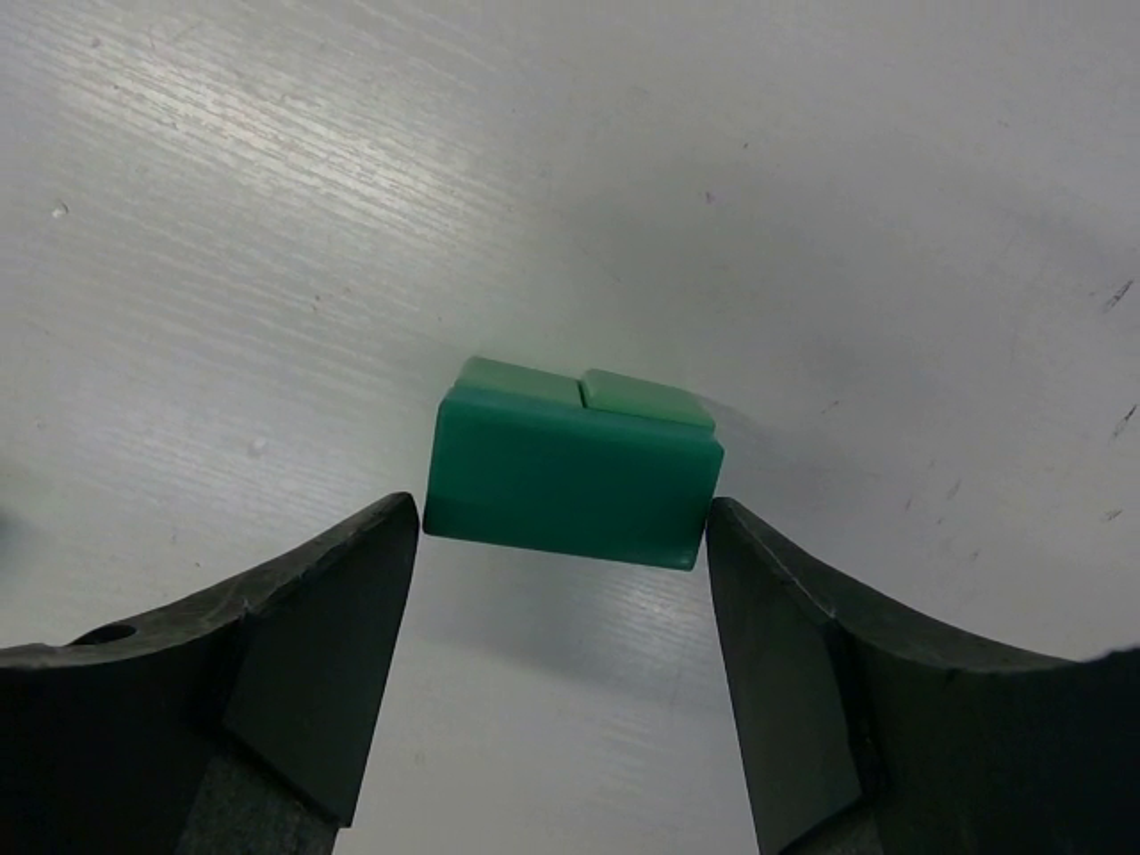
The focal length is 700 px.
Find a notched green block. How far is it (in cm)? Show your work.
Location: (531, 472)
Edges: (433, 454), (711, 492)
Size in pixels = sqrt((711 - 433)**2 + (492 - 454)**2) = 281 px
Physical size ~ 5.6 cm
Depth = focal length * physical size / size in pixels = 700 * 5.6 / 281 = 14.0 cm
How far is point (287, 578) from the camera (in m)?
0.097
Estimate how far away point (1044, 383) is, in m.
0.194
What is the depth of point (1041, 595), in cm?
21.3
